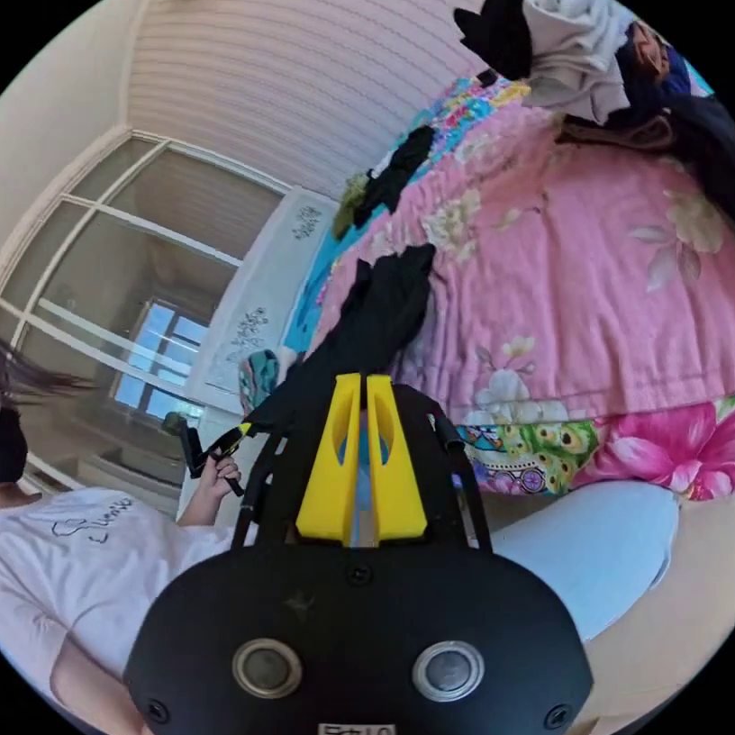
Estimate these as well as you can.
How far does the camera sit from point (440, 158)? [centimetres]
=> 64.5
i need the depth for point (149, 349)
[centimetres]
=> 122.6
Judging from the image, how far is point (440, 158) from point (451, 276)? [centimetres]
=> 57.1
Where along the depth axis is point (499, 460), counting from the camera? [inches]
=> 11.1
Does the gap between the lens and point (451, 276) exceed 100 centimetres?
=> No
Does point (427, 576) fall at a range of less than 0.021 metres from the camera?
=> No
